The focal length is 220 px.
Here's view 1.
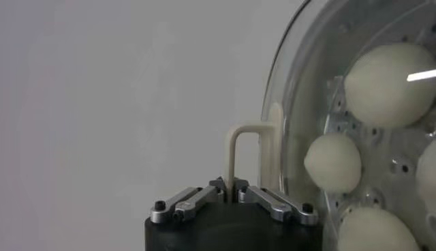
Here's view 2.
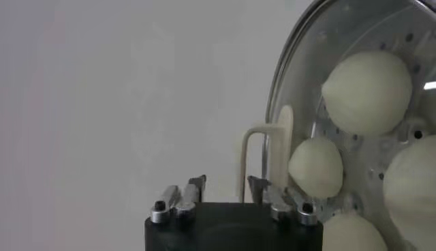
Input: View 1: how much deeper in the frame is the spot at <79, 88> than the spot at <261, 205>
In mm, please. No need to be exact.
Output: ~319 millimetres
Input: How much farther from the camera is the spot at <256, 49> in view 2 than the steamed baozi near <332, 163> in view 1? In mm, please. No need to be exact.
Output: 242 millimetres
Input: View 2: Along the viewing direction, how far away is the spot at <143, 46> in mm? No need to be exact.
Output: ~497 millimetres
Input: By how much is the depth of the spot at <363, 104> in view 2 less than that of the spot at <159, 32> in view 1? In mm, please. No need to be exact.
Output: 309 millimetres
